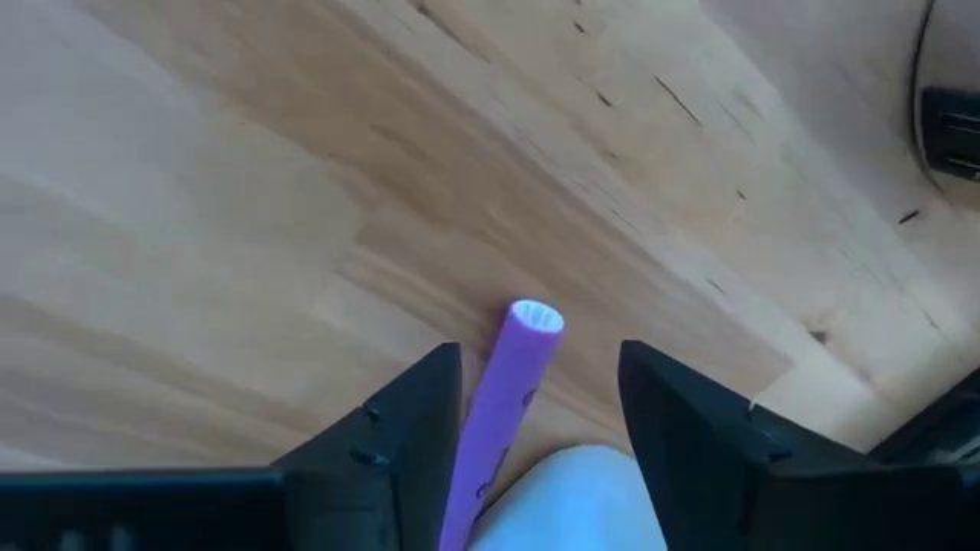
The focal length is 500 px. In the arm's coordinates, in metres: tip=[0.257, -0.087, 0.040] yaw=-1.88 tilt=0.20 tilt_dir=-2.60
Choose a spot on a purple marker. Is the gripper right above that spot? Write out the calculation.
Purple marker: pixel (529, 339)
Where the gripper would land: (507, 259)
Gap right in the picture ≈ 0.004 m
Gap up in the picture ≈ -0.021 m
Picture right, in the arm's axes = (cos(yaw), sin(yaw)) = (cos(-1.88), sin(-1.88)) = (-0.304, -0.953)
Picture up, in the arm's axes = (-sin(yaw), cos(yaw)) = (0.953, -0.304)
Move = gap right · picture right + gap up · picture up = 0.004 · (-0.304, -0.953) + (-0.021) · (0.953, -0.304) = (-0.021, 0.003) m
Goal = tip + move = (0.257, -0.087) + (-0.021, 0.003) = (0.236, -0.084) m
Distance to move = √((-0.021)² + 0.003²) = 0.021 m
Lined up (within 0.02 m)? 0.021 ≥ 0.02, so no
